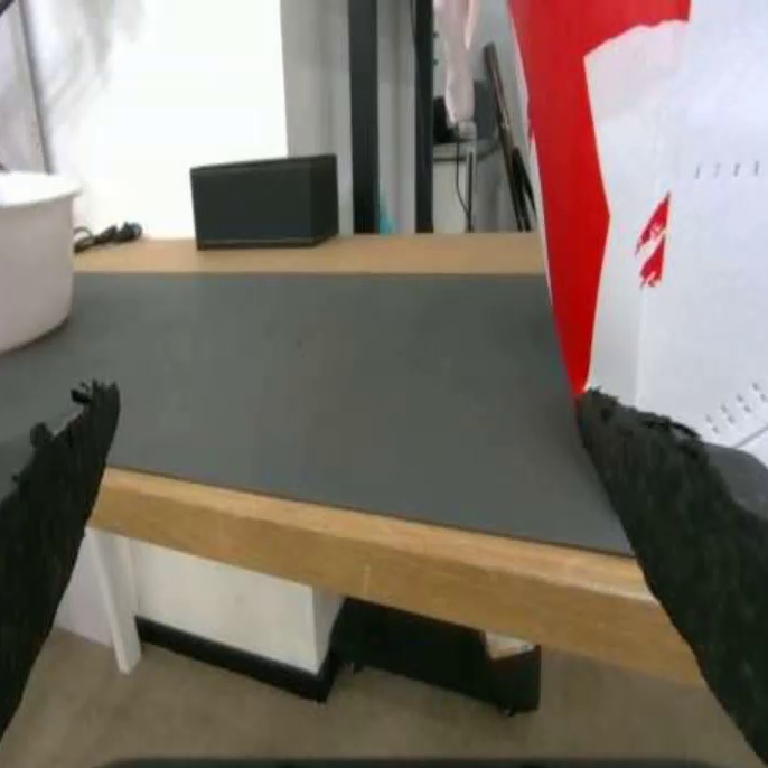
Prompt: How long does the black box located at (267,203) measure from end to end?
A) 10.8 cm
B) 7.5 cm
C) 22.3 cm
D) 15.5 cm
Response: C)

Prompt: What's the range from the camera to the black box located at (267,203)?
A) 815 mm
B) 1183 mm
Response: A)

